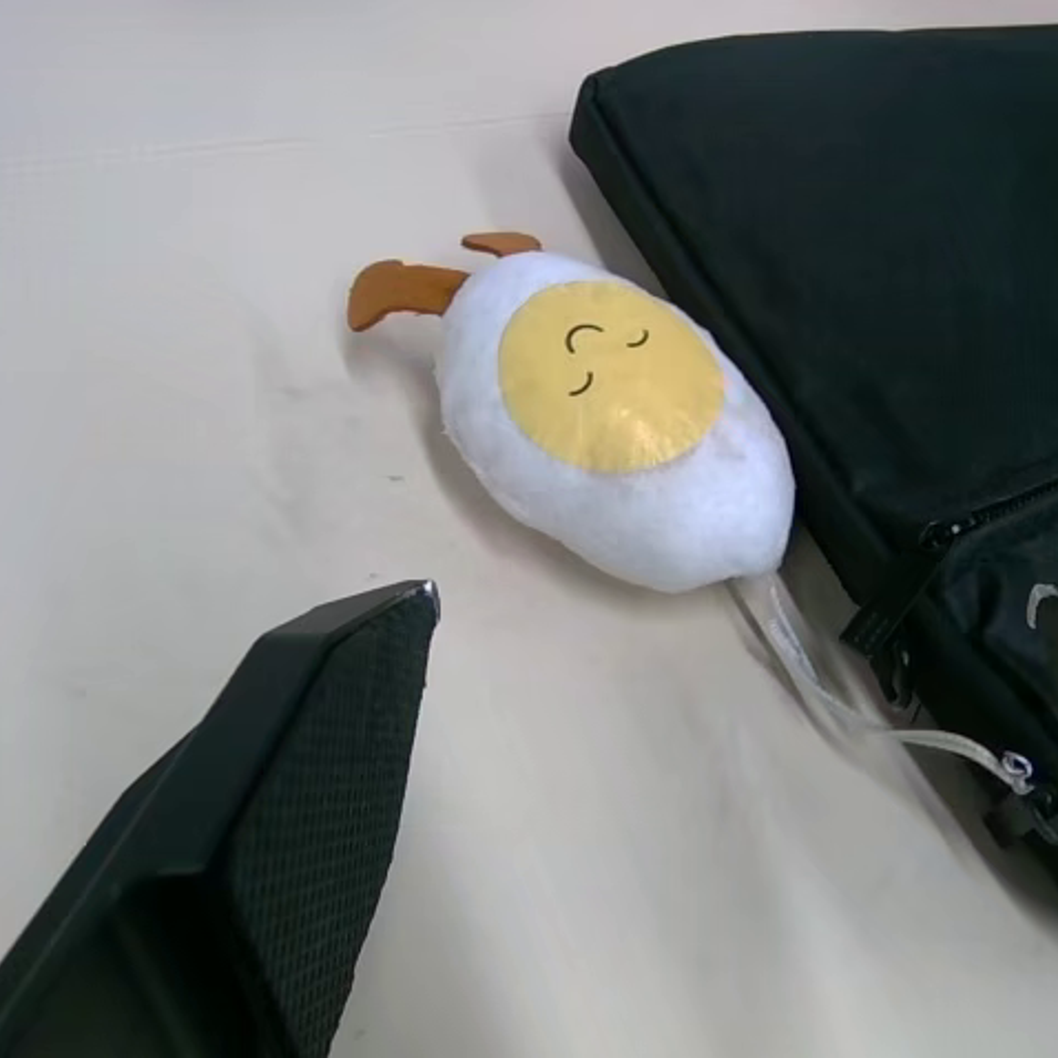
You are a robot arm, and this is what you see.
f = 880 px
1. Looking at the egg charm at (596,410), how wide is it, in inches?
2.3 in
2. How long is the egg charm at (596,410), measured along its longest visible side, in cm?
9.3 cm
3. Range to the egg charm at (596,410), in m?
0.181 m
